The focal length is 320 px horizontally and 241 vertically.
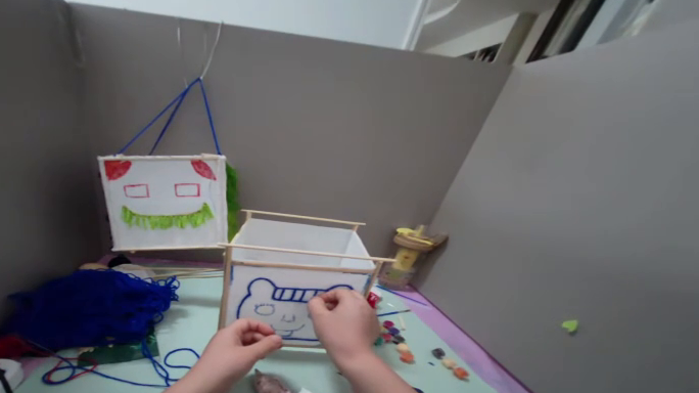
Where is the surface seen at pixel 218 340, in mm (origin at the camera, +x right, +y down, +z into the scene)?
(-139, 208, 301)

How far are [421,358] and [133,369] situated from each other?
0.453 metres

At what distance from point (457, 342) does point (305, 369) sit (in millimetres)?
336

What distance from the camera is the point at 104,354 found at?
313 mm

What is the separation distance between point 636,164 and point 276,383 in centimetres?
64.7

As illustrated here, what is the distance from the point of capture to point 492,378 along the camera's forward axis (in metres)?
0.505

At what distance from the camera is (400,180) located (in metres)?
1.321

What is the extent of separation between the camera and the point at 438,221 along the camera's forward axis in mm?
830

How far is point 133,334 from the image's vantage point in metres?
0.357

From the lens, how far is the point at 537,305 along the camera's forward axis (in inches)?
23.41

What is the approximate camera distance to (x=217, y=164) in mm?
506

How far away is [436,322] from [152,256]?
0.653 metres

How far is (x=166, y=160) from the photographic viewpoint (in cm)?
48.2

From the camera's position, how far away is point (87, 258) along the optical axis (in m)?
0.527

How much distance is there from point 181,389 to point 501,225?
64.5cm

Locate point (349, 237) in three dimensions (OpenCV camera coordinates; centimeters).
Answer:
(0.1, 10.1, 62.6)

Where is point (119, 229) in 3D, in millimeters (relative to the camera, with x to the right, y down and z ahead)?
(-365, 56, 450)
